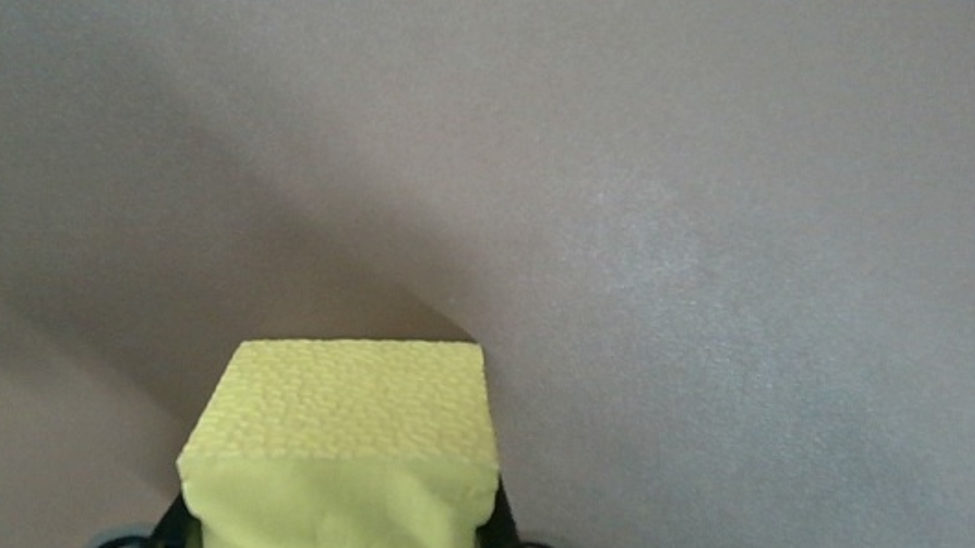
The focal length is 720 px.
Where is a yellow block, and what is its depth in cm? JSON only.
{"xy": [340, 460], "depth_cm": 12.2}
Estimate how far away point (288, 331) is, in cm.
18.1
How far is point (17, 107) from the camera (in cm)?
17.2
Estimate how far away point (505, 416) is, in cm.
18.3
